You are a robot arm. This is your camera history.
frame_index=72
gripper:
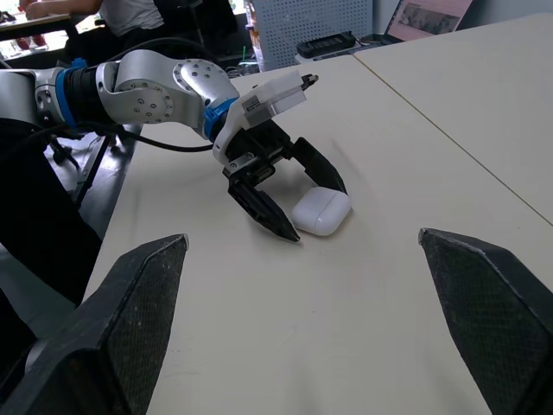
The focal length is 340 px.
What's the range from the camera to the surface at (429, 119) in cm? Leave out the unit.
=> 44.3
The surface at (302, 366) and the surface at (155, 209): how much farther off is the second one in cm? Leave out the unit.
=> 17.2
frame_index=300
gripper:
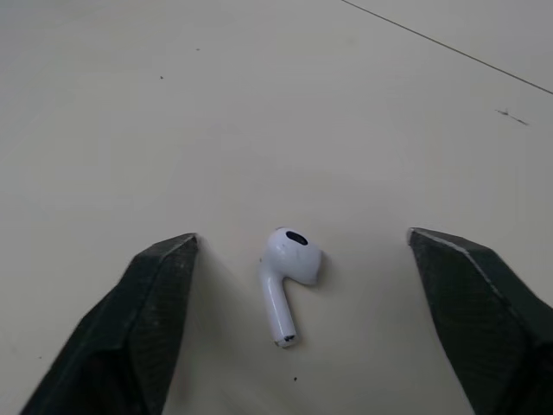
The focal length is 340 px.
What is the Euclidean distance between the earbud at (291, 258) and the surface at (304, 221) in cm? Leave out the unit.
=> 1.6
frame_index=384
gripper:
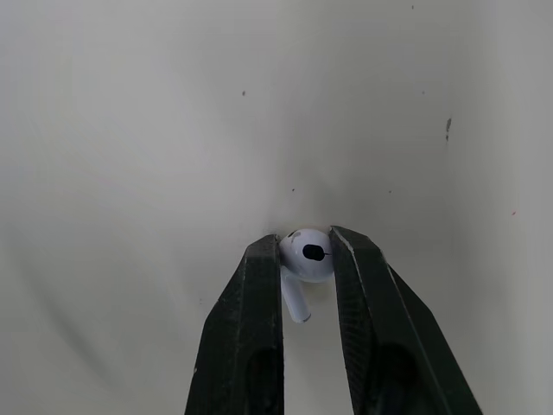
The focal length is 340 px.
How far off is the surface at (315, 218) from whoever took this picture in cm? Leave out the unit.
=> 10.3
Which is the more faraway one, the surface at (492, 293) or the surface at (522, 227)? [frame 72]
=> surface at (522, 227)
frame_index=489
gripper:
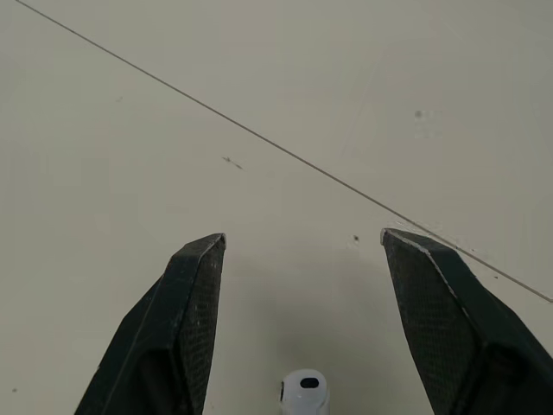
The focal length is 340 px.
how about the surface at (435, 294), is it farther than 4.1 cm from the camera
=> yes
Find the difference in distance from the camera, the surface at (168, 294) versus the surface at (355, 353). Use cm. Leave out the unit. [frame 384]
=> 4.1
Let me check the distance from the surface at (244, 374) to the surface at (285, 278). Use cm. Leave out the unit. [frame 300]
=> 2.8
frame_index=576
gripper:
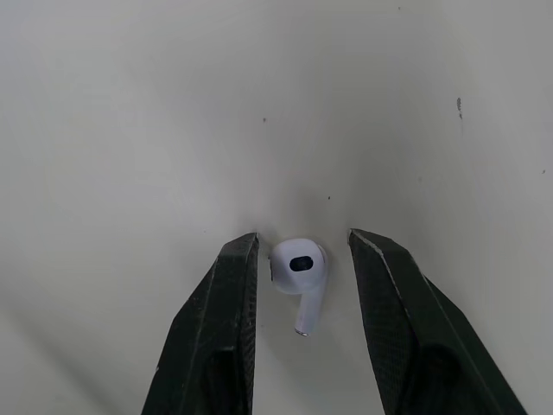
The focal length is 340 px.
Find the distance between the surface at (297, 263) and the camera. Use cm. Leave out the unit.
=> 9.6
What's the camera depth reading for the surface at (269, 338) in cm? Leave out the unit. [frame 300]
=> 9.1
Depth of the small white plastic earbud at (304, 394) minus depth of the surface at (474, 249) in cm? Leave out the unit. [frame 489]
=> -4.2
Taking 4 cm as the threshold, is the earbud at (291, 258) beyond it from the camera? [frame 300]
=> yes
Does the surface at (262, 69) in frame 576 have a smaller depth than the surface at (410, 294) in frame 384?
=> no
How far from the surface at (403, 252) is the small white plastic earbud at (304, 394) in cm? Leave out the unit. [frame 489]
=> 5.3
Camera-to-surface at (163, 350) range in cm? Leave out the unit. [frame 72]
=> 8.0
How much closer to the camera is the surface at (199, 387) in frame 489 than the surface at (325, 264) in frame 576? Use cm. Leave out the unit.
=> 2.7
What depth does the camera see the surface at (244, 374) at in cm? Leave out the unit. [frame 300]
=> 8.7
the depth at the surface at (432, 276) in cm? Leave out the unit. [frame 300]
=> 8.5
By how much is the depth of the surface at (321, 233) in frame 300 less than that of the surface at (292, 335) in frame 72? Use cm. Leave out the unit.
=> 13.6
